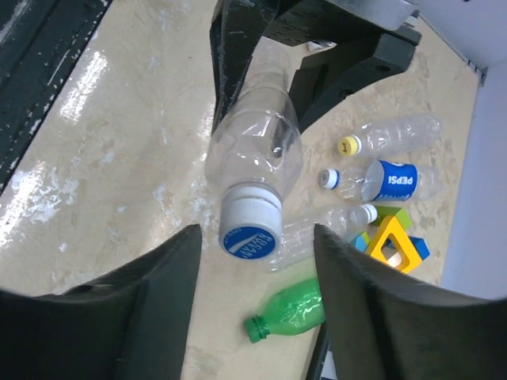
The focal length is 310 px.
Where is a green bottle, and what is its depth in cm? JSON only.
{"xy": [295, 310], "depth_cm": 39.5}
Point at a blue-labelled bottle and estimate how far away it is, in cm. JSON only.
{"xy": [370, 180], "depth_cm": 48.3}
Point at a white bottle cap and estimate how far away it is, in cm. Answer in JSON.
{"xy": [250, 215], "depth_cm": 13.9}
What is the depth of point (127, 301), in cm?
6.8
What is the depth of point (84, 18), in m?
0.348
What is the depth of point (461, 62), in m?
0.694
